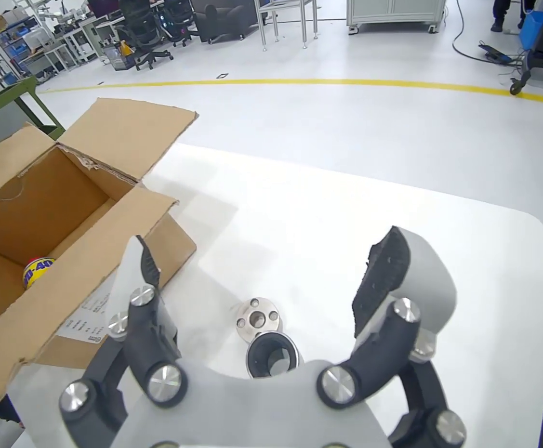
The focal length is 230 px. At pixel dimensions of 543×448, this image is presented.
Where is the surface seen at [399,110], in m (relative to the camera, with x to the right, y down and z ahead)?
(0.850, -0.759, 1.535)

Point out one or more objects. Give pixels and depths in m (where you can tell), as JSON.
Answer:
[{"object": "silver flange", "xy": [256, 320], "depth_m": 0.298}, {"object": "black-lined ring", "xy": [271, 353]}]

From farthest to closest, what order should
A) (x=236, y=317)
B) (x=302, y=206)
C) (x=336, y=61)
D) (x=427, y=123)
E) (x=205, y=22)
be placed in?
(x=205, y=22) → (x=336, y=61) → (x=427, y=123) → (x=302, y=206) → (x=236, y=317)

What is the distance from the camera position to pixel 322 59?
2.310 meters

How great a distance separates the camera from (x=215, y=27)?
3.413 metres

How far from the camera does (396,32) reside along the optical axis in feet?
7.840

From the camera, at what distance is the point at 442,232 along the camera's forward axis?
12.89 inches

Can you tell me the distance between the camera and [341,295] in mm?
310

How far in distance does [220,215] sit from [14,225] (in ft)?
1.306

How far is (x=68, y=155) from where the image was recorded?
1.372 ft

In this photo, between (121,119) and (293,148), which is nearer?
(121,119)

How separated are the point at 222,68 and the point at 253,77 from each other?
2.321 feet

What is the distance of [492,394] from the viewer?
0.217m

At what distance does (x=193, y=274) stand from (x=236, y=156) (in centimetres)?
28.5

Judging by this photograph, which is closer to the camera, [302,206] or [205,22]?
[302,206]

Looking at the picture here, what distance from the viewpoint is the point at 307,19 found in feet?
10.949

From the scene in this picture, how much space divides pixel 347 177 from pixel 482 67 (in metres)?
2.238

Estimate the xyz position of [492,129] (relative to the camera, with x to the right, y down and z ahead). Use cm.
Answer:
(125.5, -53.5, 126.3)
